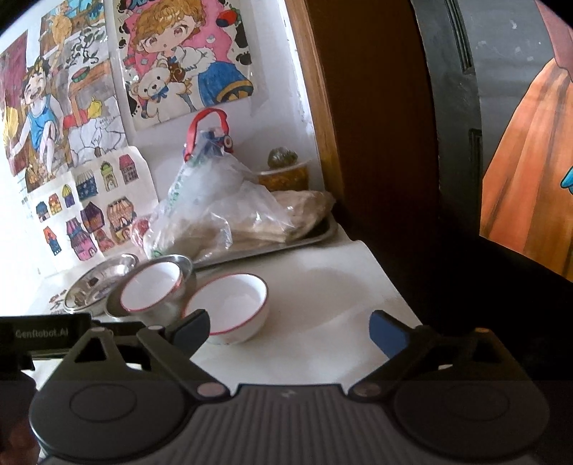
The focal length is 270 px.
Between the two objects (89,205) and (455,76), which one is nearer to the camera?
(455,76)

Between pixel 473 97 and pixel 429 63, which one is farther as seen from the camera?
pixel 429 63

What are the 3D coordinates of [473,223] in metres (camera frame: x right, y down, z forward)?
(0.377, -0.050, 0.445)

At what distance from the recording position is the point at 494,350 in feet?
0.21

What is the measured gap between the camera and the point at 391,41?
342 mm

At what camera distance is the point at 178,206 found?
35.2cm

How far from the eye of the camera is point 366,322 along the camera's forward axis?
0.23m

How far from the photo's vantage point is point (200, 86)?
17.47 inches

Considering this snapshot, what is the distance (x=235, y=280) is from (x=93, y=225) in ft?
1.56

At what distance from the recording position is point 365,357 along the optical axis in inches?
7.85

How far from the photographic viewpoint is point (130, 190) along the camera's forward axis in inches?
19.81

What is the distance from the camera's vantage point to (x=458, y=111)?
0.37 m

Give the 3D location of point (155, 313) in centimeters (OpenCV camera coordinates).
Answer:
(-14.1, 6.9, 24.6)

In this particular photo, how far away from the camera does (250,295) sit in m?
0.28

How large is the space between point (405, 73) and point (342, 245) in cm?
35.3

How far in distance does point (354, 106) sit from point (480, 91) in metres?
0.24

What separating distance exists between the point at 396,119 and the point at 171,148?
1.475 ft

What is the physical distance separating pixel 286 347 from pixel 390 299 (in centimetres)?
11.4

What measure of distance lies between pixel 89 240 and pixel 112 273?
0.20m

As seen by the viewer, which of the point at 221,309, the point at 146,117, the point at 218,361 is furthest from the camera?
the point at 146,117

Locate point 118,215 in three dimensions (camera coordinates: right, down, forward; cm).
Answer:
(-39.8, -7.6, 51.5)

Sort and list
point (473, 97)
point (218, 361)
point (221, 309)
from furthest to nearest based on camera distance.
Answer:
point (473, 97), point (221, 309), point (218, 361)

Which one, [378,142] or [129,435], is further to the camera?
[378,142]
